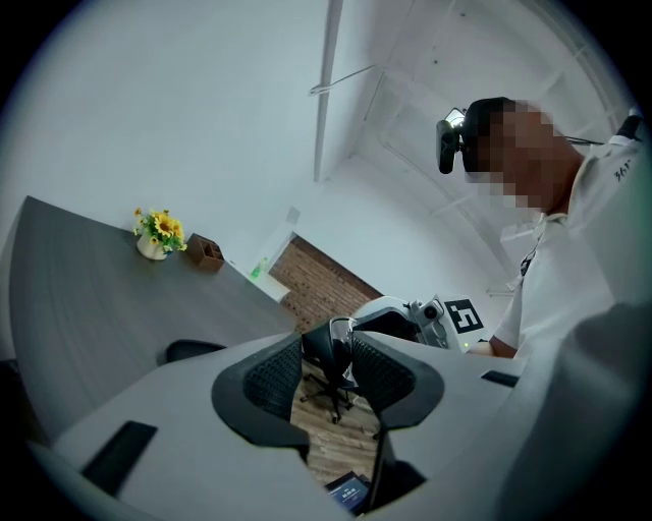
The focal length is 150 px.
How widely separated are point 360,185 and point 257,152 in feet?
5.797

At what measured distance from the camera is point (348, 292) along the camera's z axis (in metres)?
2.192

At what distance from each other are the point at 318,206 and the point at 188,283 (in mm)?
1873

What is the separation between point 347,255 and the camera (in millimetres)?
2084

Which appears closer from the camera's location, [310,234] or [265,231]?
[265,231]

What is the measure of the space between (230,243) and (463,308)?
138.6 cm

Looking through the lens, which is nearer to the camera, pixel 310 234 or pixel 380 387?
pixel 380 387

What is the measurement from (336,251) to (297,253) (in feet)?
1.813

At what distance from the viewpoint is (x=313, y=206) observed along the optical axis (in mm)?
2091

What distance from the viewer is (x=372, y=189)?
2204 mm

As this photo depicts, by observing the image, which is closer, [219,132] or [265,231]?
[219,132]

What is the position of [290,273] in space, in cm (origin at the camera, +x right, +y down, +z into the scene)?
(-47.0, 19.0, 214.4)

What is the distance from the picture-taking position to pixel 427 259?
2184 mm

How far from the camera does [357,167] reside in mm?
2221

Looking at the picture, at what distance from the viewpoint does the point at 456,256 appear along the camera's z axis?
88.53 inches

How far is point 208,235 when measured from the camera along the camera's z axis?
851 millimetres

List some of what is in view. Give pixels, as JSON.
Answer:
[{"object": "small brown box", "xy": [206, 252]}, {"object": "black office chair", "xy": [328, 385]}]

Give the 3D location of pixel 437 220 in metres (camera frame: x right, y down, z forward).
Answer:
(1.952, -0.683, 2.271)
